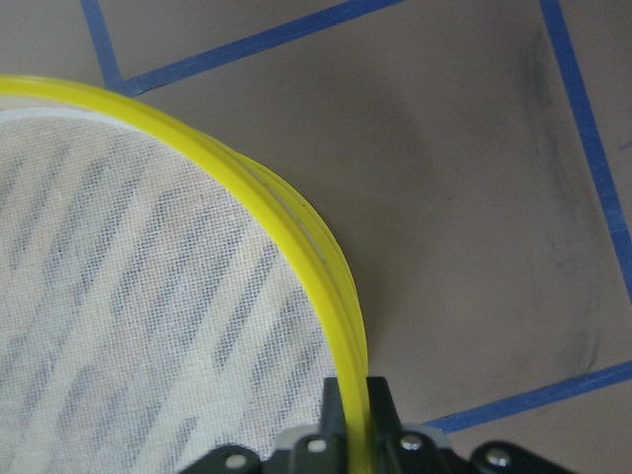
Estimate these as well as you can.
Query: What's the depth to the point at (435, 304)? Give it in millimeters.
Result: 254 mm.
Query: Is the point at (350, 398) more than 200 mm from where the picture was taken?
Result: No
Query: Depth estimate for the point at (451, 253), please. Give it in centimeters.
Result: The point at (451, 253) sits about 25.2 cm away.
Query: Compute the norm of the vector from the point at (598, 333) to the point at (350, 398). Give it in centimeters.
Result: ~19.1 cm
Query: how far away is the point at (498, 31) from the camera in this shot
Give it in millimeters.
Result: Close to 245 mm.
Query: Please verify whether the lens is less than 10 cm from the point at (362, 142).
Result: No
